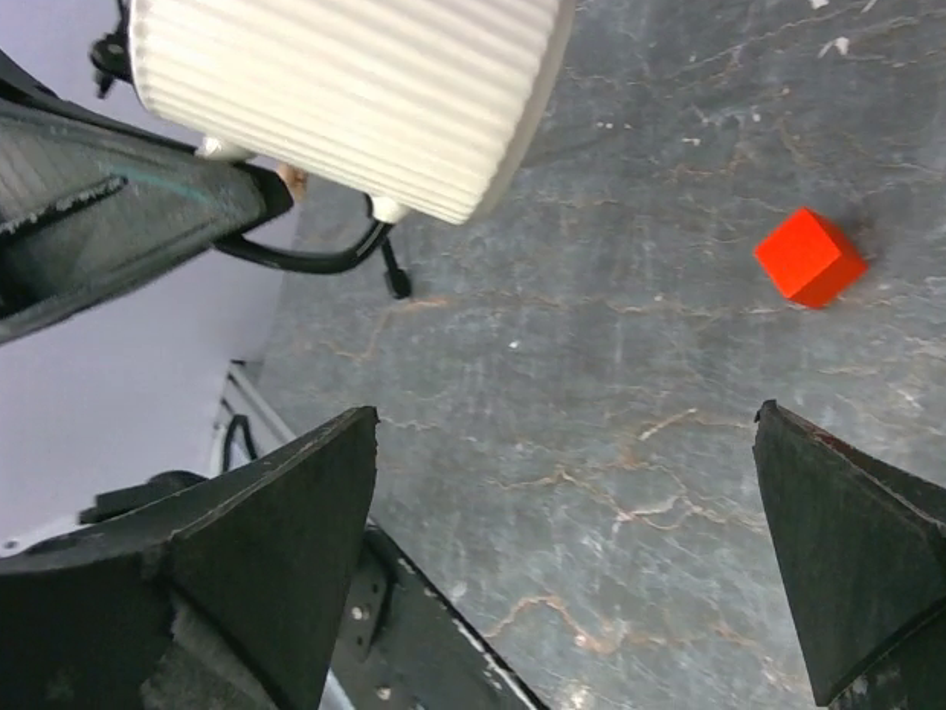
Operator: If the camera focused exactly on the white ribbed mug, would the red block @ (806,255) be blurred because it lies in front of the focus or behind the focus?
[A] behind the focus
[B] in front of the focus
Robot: [A]
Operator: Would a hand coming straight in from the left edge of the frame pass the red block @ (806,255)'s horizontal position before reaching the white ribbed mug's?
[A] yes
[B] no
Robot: [B]
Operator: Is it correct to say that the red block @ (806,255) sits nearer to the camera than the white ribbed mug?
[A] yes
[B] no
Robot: [B]
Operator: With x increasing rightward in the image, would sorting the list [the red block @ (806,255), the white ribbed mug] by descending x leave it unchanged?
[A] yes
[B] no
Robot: [A]
